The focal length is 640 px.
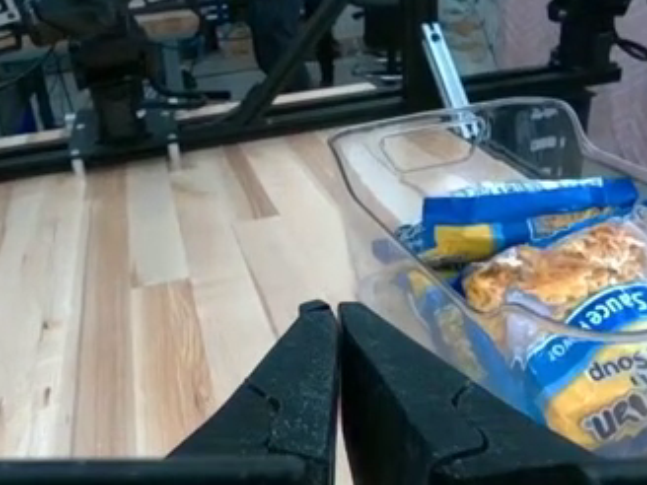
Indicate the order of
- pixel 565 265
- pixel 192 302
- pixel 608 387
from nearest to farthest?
pixel 608 387 < pixel 565 265 < pixel 192 302

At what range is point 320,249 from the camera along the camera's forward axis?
50.6cm

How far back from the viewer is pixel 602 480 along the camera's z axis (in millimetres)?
37

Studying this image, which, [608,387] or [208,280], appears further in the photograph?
[208,280]

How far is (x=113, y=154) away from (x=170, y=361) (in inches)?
15.57

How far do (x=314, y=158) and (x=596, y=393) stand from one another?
1.526ft

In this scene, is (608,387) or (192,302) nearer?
(608,387)

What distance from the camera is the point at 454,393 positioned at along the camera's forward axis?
0.074 metres

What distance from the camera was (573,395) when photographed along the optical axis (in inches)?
11.15

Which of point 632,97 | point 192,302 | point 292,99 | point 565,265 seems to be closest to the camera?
point 565,265

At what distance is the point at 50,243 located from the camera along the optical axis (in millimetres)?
546

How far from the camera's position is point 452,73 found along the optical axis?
747 millimetres

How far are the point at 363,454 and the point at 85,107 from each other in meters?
0.801

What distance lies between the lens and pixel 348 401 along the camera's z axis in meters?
0.092

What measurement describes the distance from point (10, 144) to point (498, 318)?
2.356 ft

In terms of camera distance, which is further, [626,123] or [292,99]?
[626,123]

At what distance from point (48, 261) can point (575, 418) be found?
1.355ft

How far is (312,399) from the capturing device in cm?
7.1

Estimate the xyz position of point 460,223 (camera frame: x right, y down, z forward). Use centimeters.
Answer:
(7.1, -1.0, 34.3)

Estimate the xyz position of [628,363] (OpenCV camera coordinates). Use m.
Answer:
(0.130, 0.052, 0.286)

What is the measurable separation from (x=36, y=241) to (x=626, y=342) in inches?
18.38

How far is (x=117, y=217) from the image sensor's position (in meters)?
0.587

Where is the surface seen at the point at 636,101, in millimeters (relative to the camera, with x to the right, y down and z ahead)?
(1305, -595, 2756)
